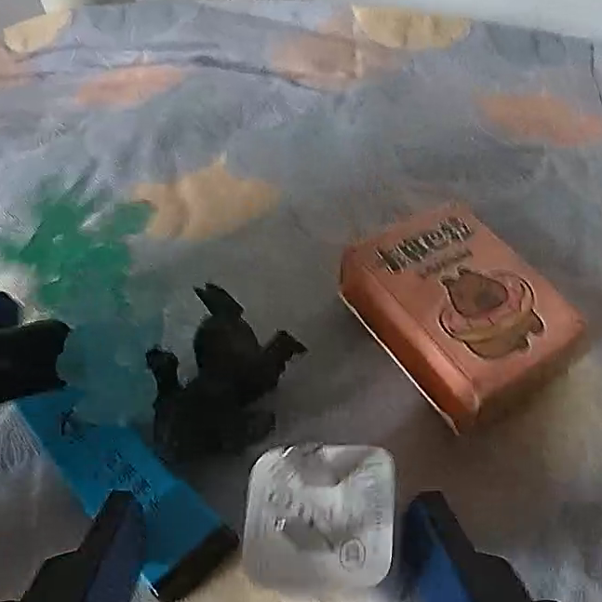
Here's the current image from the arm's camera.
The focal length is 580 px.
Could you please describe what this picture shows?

Several small items, including an orange-pink box, a black figure-shaped object, a blue packet and a white square item, lie on a grey patterned cloth, with dark gripper fingers at the bottom edge.

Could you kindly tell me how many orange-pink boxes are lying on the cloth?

There is one orange-pink box on the cloth.

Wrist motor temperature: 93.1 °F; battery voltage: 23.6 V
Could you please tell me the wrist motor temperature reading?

The wrist motor temperature reads 93.1 °F.

Of the orange-pink tin box at <459, 313> and the object at <324, 527>, which sits deeper in the scene?

The orange-pink tin box.

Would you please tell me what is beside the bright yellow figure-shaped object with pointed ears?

The figure-shaped object is actually black rather than yellow, and a blue packet lies beside it.

